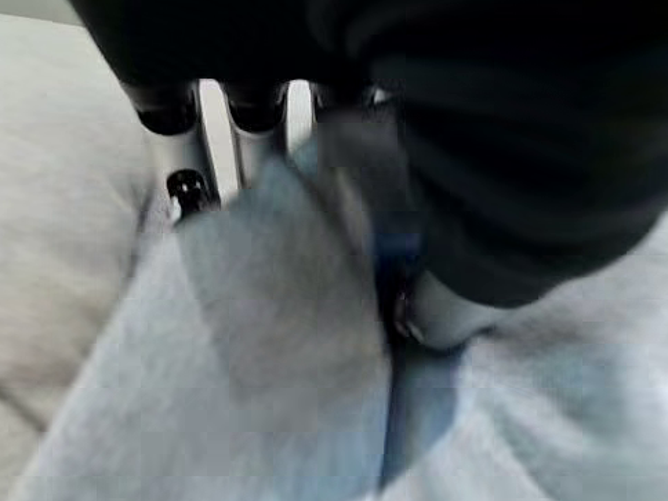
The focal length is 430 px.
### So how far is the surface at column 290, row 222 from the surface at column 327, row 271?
1.6 cm

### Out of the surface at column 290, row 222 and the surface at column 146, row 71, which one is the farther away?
The surface at column 290, row 222

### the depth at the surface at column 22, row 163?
18.2 cm

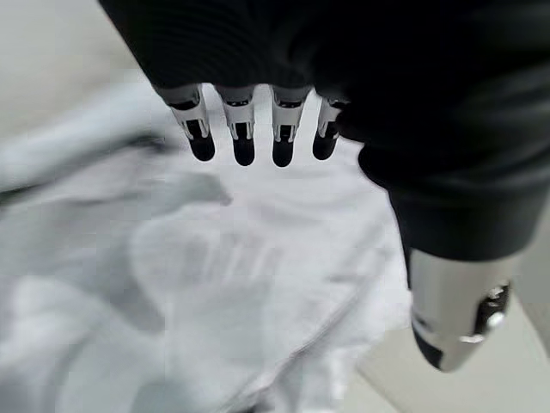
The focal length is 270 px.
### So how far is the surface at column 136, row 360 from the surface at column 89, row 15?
28.4 cm

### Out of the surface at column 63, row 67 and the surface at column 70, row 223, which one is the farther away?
The surface at column 63, row 67

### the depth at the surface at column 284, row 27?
5.7 cm

